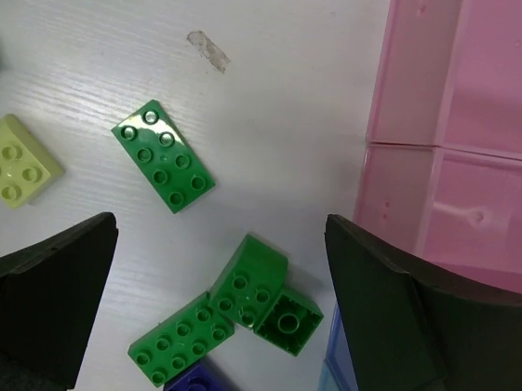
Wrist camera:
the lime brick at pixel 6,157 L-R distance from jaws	121 mm left
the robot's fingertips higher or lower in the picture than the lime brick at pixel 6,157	lower
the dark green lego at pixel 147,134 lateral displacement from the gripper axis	46 mm left
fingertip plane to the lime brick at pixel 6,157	56 mm
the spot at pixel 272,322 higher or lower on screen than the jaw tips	lower
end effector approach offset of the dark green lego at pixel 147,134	77 mm
